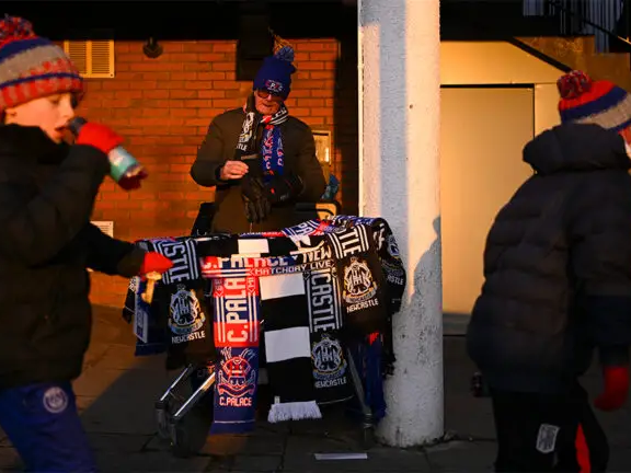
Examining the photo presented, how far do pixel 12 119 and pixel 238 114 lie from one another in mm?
2682

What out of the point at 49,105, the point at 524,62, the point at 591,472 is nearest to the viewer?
the point at 49,105

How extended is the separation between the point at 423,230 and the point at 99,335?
13.7 feet

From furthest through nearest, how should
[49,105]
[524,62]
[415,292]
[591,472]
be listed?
[524,62] > [415,292] > [591,472] > [49,105]

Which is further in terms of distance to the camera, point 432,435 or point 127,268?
point 432,435

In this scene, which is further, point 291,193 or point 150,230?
point 150,230

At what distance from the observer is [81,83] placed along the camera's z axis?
10.4ft

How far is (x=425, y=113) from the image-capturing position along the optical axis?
5.31 meters

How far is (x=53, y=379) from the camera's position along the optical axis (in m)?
2.88

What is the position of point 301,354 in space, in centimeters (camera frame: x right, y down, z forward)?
(-7, 59, 489)

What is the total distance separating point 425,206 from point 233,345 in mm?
1309

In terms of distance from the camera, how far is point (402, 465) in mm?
5067

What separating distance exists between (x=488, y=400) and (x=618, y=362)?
3.24 metres

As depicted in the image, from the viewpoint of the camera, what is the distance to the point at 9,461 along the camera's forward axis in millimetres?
4973

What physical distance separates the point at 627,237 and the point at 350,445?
2580mm

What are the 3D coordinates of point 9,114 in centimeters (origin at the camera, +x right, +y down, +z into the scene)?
(-97, -39, 308)

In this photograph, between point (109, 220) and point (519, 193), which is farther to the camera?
point (109, 220)

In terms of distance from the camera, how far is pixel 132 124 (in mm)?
9807

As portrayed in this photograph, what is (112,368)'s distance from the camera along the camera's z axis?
24.3 ft

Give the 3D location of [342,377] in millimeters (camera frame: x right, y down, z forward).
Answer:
(138, 723, 5061)

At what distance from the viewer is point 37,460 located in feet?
9.40

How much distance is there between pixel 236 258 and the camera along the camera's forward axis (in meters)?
4.75

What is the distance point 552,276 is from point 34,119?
5.76 ft
